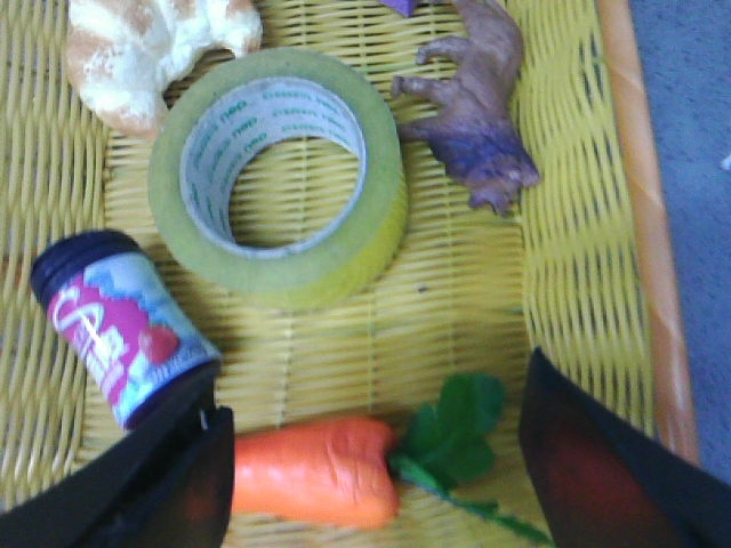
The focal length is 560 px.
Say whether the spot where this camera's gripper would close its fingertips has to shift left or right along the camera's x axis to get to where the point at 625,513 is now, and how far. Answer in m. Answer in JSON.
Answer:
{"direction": "right", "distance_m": 0.031}

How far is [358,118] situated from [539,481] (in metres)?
0.175

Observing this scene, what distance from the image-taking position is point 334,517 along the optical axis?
0.710ft

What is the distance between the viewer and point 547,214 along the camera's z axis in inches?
10.24

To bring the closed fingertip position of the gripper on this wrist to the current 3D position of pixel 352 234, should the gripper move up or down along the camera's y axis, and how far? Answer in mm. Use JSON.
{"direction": "up", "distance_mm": 43}

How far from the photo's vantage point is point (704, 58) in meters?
0.305

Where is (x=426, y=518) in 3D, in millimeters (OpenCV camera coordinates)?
(26, 104, 229)

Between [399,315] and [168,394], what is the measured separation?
0.109 metres

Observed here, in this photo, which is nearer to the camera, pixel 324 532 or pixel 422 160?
pixel 324 532

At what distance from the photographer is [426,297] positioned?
27.3 centimetres

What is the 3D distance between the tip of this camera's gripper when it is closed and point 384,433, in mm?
117

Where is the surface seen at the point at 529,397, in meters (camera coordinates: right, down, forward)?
(0.033, 0.027, 0.110)

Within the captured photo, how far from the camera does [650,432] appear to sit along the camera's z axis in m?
0.204

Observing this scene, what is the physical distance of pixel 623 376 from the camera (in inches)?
8.50

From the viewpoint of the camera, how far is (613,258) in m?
0.225

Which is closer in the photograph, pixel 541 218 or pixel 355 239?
pixel 355 239

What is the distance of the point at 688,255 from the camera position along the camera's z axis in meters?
0.278

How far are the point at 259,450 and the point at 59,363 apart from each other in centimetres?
10.8

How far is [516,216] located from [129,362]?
18.8 cm

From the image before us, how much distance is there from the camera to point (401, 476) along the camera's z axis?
0.221 metres

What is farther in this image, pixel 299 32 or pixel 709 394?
pixel 299 32

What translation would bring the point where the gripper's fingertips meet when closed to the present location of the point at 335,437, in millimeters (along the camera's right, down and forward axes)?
(-14, 38, 106)

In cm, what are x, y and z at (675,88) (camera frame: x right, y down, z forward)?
(16.7, -9.2, 30.2)

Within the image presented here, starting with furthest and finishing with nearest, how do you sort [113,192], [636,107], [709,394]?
[113,192]
[709,394]
[636,107]

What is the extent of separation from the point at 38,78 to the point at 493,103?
0.729 ft

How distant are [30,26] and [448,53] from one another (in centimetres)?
20.8

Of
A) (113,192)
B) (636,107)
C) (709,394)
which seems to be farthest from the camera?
(113,192)
